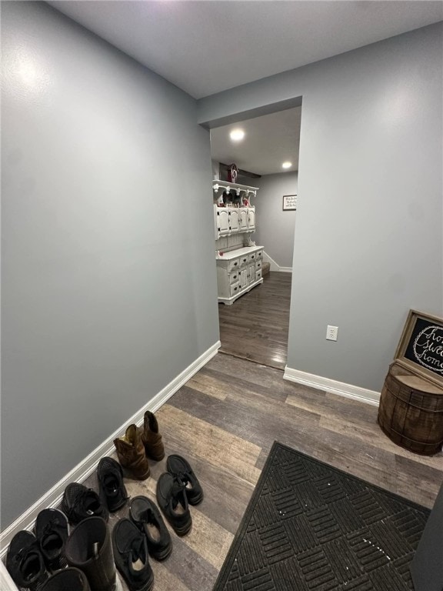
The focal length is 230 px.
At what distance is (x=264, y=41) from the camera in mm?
1257

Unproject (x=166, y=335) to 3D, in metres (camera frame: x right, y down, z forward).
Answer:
(-0.44, 0.31, 1.85)

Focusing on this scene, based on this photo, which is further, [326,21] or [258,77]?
[258,77]

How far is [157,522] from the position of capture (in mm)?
1086

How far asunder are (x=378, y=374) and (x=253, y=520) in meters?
1.29

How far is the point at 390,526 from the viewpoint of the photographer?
3.59ft

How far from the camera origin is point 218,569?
0.98 m

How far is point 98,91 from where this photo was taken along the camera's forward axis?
46.9 inches

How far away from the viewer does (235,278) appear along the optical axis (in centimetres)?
409

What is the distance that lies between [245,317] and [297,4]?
2.89 meters

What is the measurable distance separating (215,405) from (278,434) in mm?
502

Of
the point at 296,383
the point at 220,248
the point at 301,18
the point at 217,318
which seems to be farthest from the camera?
the point at 220,248

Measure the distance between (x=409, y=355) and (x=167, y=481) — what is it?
165cm

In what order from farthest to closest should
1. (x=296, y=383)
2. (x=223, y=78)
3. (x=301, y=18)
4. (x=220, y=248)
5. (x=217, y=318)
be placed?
(x=220, y=248)
(x=217, y=318)
(x=296, y=383)
(x=223, y=78)
(x=301, y=18)

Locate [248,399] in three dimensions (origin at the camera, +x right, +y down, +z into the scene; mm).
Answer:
(216, 841, 1895)

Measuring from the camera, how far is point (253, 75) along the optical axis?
5.08ft

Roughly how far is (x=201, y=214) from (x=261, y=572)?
2191mm

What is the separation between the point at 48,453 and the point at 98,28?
6.82 feet

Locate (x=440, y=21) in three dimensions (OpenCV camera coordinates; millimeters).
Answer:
(1094, -1370, 1164)

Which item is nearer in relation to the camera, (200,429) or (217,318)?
(200,429)

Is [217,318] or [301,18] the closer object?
[301,18]

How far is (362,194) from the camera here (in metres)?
1.51

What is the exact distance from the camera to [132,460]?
130 cm
